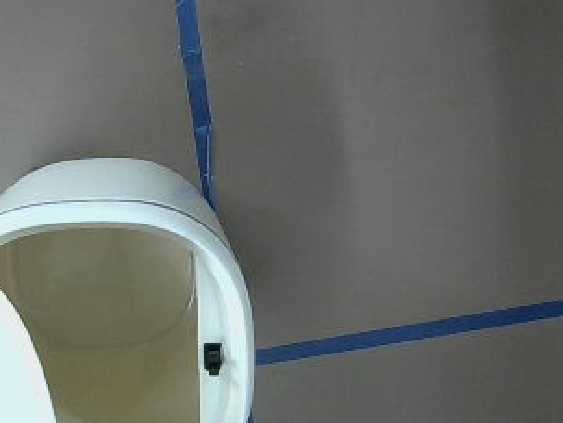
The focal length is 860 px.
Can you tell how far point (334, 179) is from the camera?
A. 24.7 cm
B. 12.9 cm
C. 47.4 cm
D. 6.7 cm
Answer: C
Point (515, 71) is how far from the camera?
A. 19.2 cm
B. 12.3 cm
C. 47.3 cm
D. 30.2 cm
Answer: C
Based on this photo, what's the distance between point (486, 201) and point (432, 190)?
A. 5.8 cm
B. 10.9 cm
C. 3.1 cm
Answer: C
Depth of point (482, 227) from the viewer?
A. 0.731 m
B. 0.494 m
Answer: B
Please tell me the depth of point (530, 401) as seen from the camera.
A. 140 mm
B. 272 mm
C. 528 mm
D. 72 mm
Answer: C
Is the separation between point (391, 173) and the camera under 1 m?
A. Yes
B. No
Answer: A
